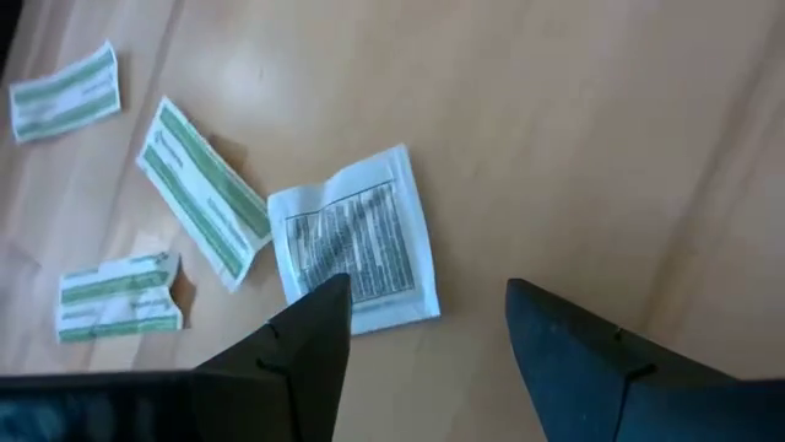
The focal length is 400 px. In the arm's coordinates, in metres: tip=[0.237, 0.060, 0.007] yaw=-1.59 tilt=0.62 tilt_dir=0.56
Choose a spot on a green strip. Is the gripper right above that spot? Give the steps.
Green strip: pixel (42, 91)
Where the gripper would land: (441, 293)
Gap right in the image ≈ -0.224 m
Gap up in the image ≈ 0.109 m
Image right, in the arm's axes = (cos(yaw), sin(yaw)) = (cos(-1.59), sin(-1.59)) = (-0.019, -1.000)
Image up, in the arm's axes = (-sin(yaw), cos(yaw)) = (1.000, -0.019)
Move = gap right × image right + gap up × image up = -0.224 × (-0.019, -1.000) + 0.109 × (1.000, -0.019) = (0.113, 0.222) m
New position = tip + move = (0.237, 0.060) + (0.113, 0.222) = (0.350, 0.282) m
Distance to move = √(0.113² + 0.222²) = 0.249 m
Lined up (within 0.02 m)? 0.249 ≥ 0.02, so no
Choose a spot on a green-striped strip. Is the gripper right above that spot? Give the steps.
Green-striped strip: pixel (216, 241)
Where the gripper would land: (441, 293)
Gap right in the image ≈ -0.090 m
Gap up in the image ≈ 0.019 m
Image right, in the arm's axes = (cos(yaw), sin(yaw)) = (cos(-1.59), sin(-1.59)) = (-0.019, -1.000)
Image up, in the arm's axes = (-sin(yaw), cos(yaw)) = (1.000, -0.019)
Move = gap right × image right + gap up × image up = -0.090 × (-0.019, -1.000) + 0.019 × (1.000, -0.019) = (0.021, 0.090) m
New position = tip + move = (0.237, 0.060) + (0.021, 0.090) = (0.258, 0.150) m
Distance to move = √(0.021² + 0.090²) = 0.092 m
Lined up (within 0.02 m)? 0.092 ≥ 0.02, so no
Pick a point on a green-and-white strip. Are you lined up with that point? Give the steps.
Green-and-white strip: pixel (218, 209)
Where the gripper would land: (441, 293)
Gap right in the image ≈ -0.089 m
Gap up in the image ≈ 0.032 m
Image right, in the arm's axes = (cos(yaw), sin(yaw)) = (cos(-1.59), sin(-1.59)) = (-0.019, -1.000)
Image up, in the arm's axes = (-sin(yaw), cos(yaw)) = (1.000, -0.019)
Move = gap right × image right + gap up × image up = -0.089 × (-0.019, -1.000) + 0.032 × (1.000, -0.019) = (0.034, 0.088) m
New position = tip + move = (0.237, 0.060) + (0.034, 0.088) = (0.271, 0.148) m
Distance to move = √(0.034² + 0.088²) = 0.094 m
Lined up (within 0.02 m)? 0.094 ≥ 0.02, so no
